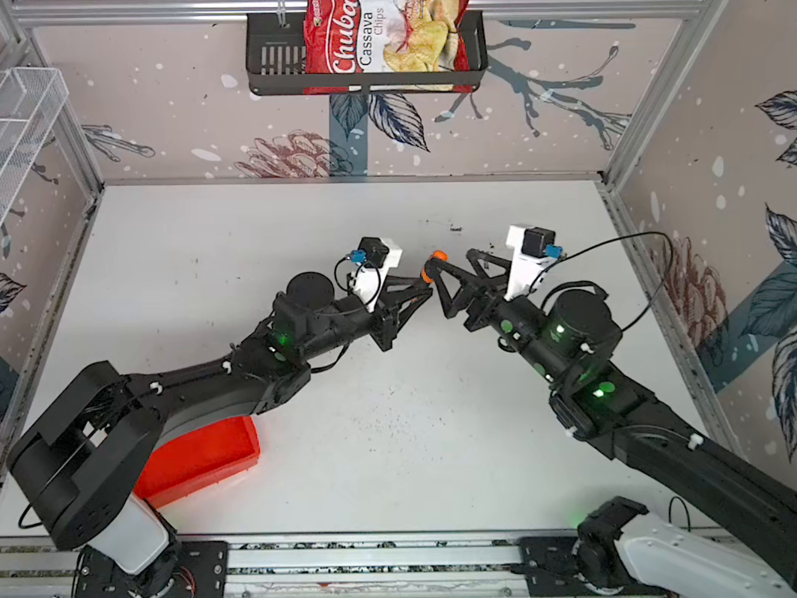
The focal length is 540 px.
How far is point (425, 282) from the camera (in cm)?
74.7
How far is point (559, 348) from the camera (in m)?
0.592
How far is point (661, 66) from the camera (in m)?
1.051
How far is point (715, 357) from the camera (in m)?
0.959
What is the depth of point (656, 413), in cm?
56.0
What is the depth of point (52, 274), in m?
1.133
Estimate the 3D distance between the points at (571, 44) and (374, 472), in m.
0.844
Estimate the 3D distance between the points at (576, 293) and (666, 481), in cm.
19.5
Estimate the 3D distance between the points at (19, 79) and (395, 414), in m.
0.849
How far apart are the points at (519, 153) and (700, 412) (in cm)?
60.2
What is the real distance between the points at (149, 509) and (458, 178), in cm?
92.7
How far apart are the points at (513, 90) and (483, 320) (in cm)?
61.8
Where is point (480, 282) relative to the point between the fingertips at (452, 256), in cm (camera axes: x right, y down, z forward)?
1.2, 2.6, -9.5
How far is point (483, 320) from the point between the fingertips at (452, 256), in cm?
10.6
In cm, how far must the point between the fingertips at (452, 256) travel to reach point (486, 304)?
10.8
